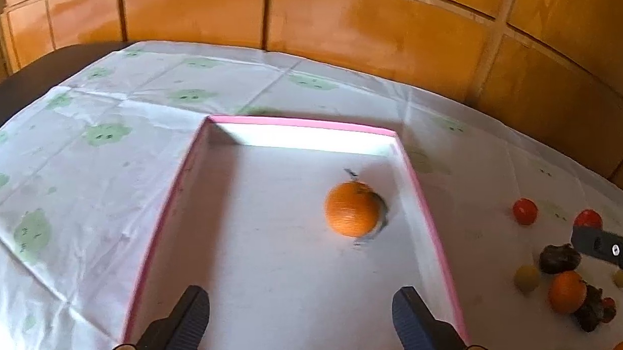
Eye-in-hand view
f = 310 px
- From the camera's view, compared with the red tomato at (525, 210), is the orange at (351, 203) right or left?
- Left
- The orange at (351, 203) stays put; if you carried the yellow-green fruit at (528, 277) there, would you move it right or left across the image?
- Left
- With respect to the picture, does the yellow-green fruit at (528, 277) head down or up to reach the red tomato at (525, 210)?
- Up
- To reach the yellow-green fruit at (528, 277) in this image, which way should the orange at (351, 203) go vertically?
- Down
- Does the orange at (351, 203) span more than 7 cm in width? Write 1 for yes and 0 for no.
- 0
